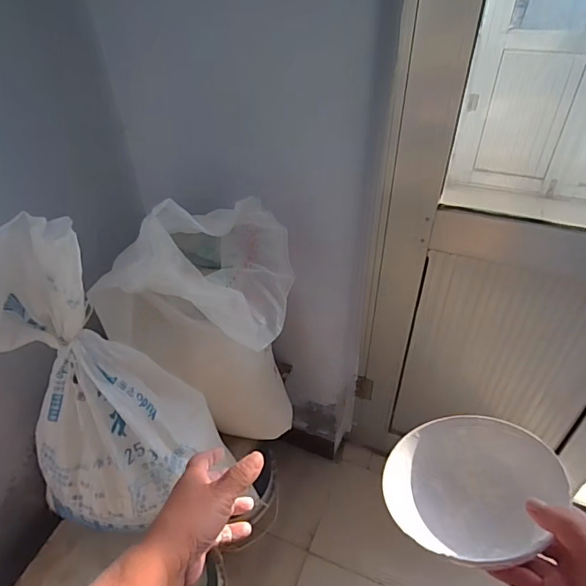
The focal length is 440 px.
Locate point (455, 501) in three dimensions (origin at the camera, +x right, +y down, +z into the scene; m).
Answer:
(0.164, 0.211, 0.443)

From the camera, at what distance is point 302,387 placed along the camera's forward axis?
1.298m

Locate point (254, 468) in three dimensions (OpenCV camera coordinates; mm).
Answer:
(-36, 164, 410)

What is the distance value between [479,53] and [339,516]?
2387 mm

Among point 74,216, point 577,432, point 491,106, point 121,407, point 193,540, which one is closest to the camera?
point 193,540

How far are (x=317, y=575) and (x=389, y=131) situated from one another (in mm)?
1164

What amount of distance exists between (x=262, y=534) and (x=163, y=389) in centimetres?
74.5

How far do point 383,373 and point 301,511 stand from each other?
0.501 metres

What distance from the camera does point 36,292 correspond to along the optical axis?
0.596m

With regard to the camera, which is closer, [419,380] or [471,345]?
[471,345]

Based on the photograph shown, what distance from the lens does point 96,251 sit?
101.0cm

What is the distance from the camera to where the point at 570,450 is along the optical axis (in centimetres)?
109.8

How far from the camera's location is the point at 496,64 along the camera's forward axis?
92.16 inches

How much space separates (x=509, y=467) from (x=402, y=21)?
25.17 inches

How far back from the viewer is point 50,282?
602 mm

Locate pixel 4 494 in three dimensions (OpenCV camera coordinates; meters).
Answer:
(-0.600, 0.418, 0.913)

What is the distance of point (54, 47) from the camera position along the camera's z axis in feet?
2.569

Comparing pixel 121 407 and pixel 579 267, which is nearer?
pixel 121 407

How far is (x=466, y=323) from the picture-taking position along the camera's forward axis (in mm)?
1037

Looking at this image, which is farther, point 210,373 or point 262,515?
point 262,515

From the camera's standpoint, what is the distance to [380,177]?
2.818ft

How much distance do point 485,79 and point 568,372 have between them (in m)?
2.013

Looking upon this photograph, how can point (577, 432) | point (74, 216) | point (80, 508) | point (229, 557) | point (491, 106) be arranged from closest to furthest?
point (80, 508)
point (74, 216)
point (577, 432)
point (229, 557)
point (491, 106)
